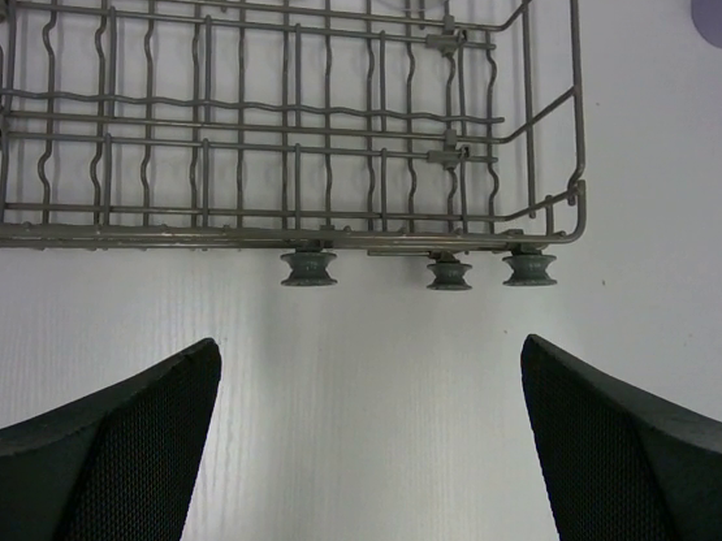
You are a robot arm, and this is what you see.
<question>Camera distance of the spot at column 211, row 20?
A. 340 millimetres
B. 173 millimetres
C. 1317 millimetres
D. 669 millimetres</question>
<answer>A.</answer>
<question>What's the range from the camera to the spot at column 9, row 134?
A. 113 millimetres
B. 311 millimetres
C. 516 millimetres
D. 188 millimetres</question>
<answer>B.</answer>
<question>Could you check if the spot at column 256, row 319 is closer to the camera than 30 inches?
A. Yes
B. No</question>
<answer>A.</answer>
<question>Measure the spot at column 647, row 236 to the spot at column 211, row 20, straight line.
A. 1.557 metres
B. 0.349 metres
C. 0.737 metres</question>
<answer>B.</answer>
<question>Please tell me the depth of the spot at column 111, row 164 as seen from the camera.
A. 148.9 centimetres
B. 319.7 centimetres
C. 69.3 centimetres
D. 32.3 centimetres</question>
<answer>D.</answer>
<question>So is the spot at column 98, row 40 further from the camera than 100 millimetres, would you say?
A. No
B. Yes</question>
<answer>B.</answer>
